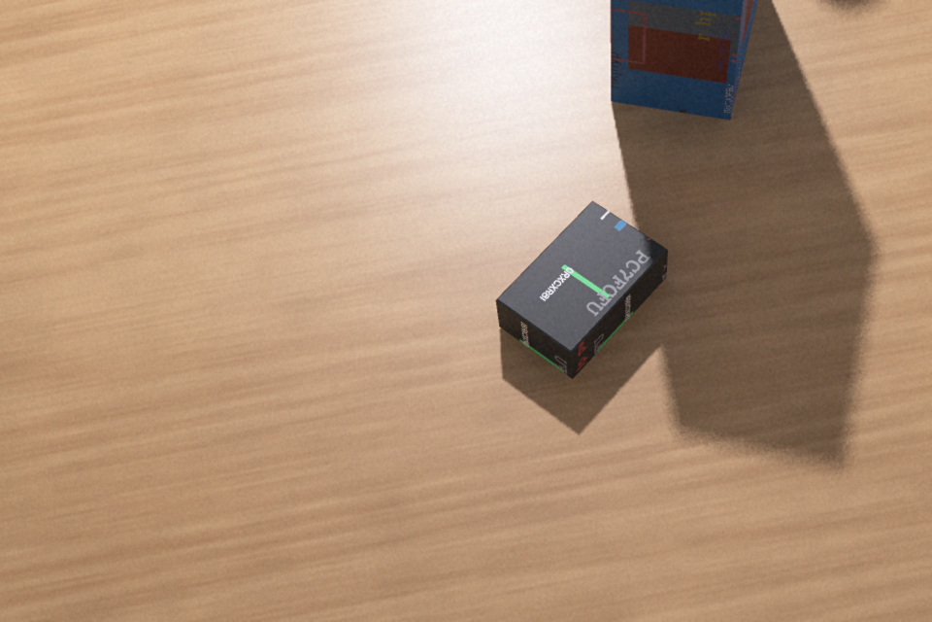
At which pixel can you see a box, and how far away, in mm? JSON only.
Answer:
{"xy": [582, 289], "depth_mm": 687}

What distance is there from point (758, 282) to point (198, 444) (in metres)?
0.279

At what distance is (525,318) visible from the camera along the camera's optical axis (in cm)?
68.2

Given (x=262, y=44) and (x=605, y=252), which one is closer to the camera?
(x=605, y=252)

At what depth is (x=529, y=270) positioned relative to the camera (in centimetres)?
69.5

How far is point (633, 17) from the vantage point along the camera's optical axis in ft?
2.343

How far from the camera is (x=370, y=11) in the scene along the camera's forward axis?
823mm

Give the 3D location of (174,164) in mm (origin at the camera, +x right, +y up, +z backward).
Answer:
(-155, 78, -780)

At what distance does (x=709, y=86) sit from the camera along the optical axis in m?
0.743

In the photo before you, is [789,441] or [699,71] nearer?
[789,441]

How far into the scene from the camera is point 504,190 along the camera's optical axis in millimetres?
752

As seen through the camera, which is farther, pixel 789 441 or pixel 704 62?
pixel 704 62

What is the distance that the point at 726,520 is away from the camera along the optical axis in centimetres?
65.1

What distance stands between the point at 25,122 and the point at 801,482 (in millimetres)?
454

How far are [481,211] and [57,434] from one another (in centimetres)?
23.5

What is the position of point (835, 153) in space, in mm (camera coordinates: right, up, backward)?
(188, 80, -746)

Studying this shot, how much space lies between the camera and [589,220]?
706 mm

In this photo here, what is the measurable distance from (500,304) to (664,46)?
0.513ft
